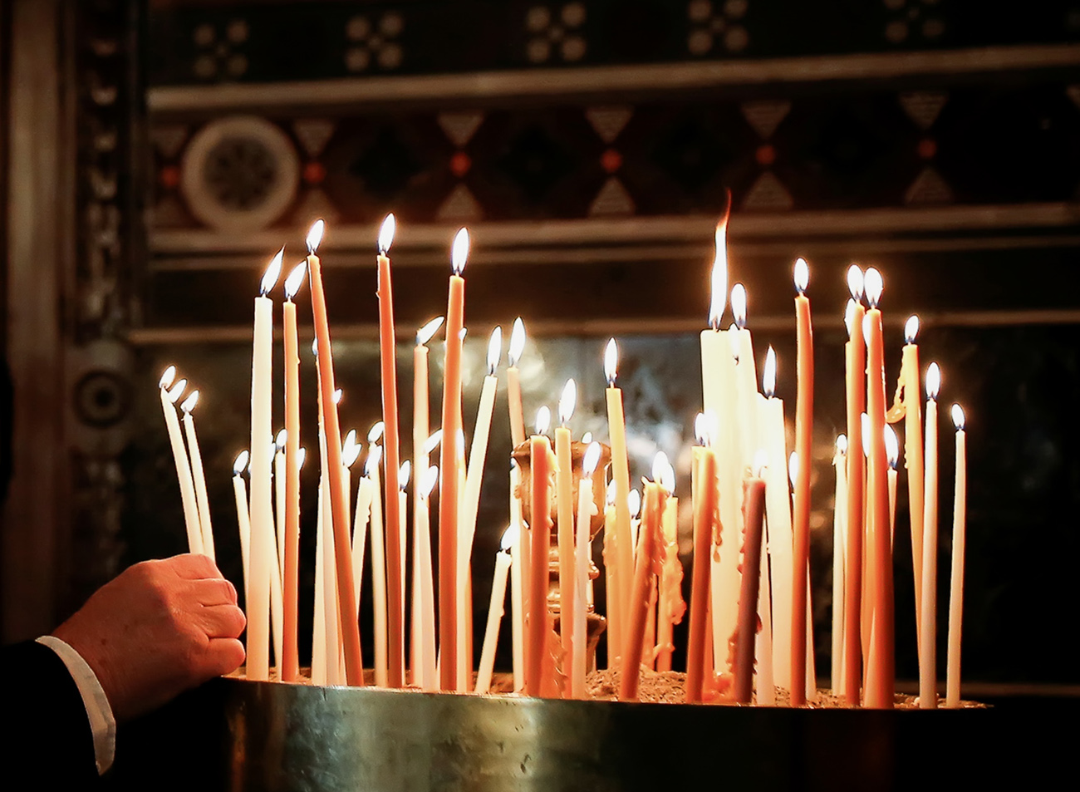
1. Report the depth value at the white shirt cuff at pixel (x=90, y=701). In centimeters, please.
115.7
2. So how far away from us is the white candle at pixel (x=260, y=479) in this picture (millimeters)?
1127
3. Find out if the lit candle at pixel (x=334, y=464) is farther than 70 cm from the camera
yes
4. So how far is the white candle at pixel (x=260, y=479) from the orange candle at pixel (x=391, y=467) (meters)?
0.105
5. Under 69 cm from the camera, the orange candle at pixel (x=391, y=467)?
no
